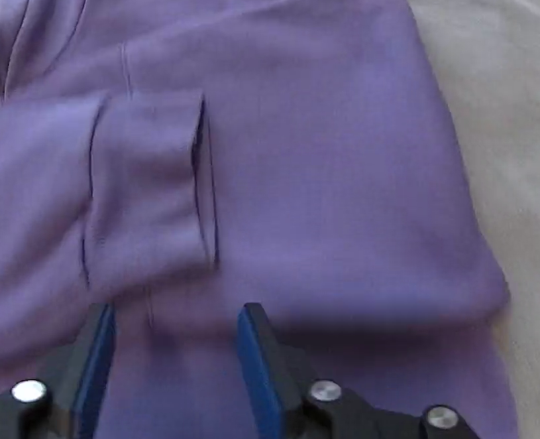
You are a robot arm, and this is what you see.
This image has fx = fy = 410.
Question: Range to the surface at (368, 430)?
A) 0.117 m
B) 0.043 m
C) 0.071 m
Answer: C)

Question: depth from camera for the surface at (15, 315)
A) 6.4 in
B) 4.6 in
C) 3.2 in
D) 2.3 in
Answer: A)

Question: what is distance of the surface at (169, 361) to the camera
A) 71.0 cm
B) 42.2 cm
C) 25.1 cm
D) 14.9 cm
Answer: D)

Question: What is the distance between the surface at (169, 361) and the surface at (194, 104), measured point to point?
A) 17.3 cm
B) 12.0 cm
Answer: B)

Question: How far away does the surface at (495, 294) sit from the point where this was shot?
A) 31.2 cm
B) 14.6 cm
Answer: B)

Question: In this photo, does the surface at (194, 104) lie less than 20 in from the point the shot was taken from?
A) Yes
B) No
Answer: A)

